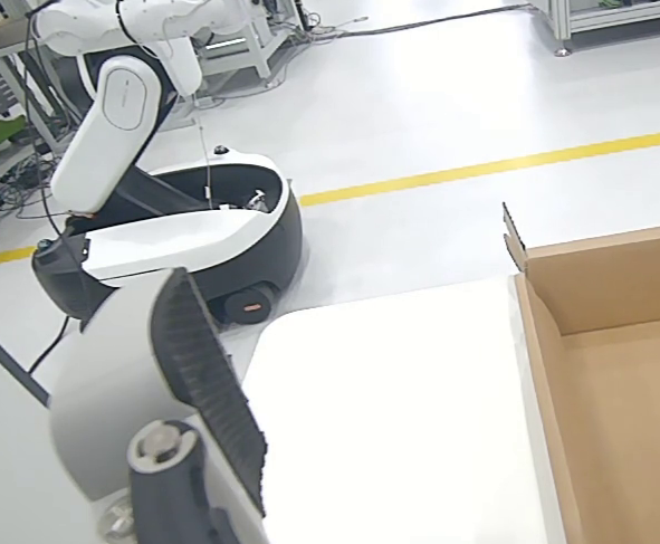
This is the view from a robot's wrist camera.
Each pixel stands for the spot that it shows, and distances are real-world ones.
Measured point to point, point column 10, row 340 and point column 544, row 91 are 2.42 m apart.
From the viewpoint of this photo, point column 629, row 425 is 0.30 m away.
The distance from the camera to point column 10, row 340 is 2.14 m.
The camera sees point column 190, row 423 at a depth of 0.09 m.
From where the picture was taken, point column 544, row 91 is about 2.44 m away.
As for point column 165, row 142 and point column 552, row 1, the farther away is point column 165, row 142.
